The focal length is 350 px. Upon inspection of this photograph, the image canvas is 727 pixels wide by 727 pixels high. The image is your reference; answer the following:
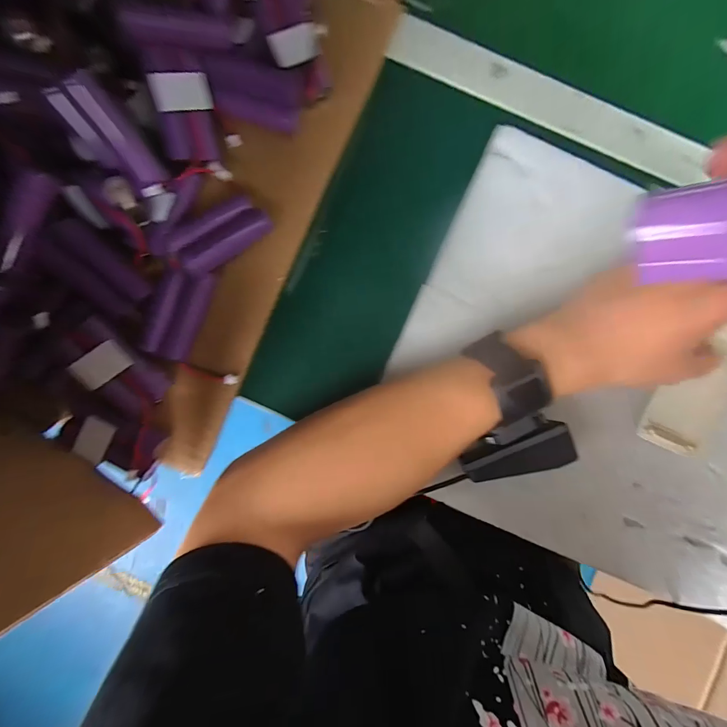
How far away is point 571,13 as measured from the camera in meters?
0.483

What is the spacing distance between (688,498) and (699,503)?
0.034 ft

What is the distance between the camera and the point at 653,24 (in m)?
0.464

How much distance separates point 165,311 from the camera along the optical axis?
24.3 cm

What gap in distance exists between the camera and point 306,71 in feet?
0.814

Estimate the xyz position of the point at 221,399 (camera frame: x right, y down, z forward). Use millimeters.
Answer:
(-105, 26, 261)

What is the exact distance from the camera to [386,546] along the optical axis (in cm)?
39.8

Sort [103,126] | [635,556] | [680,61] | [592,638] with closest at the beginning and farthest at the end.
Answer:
[103,126] < [635,556] < [592,638] < [680,61]

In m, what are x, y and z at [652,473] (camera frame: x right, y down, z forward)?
(0.213, 0.081, 0.261)

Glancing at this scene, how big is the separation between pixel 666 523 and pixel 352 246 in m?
0.312

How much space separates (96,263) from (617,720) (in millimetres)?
419

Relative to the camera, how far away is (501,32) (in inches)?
20.85

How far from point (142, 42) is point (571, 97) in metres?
0.314

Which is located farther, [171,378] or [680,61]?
[680,61]

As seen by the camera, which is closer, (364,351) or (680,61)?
(364,351)

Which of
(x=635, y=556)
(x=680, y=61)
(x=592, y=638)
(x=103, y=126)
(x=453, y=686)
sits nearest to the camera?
(x=103, y=126)

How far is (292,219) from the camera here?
0.270 metres

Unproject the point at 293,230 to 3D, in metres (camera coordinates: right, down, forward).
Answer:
(-0.053, -0.101, 0.269)

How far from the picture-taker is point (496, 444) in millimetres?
234

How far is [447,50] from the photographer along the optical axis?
0.942 ft

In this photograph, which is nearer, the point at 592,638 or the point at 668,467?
the point at 668,467

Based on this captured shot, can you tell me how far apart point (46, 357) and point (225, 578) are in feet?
0.624

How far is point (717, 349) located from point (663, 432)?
6.7 centimetres
